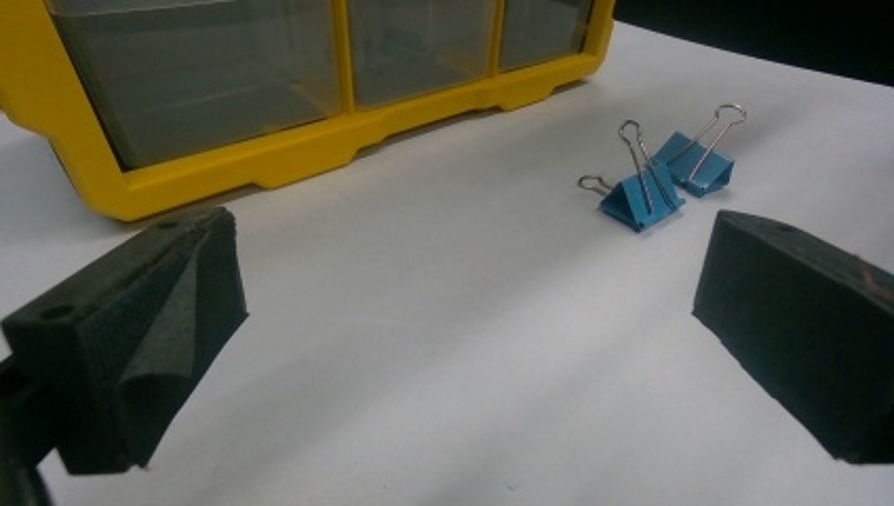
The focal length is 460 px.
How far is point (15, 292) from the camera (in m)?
0.182
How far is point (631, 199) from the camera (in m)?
0.237
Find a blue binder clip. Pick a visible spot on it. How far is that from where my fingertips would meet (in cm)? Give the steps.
Where the fingertips would meet: at (467, 233), depth ≈ 10.8 cm
Blue binder clip: at (642, 201), depth ≈ 24.2 cm
Ahead = object depth − fingertip depth = 24.2 − 10.8 = 13.4 cm
Right of the fingertips ≈ 9.8 cm
Down from the fingertips ≈ -2.3 cm
Total distance = √(ahead² + right² + down²) = √(13.4² + 9.8² + (-2.3)²) = 16.8 cm
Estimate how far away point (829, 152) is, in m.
0.335
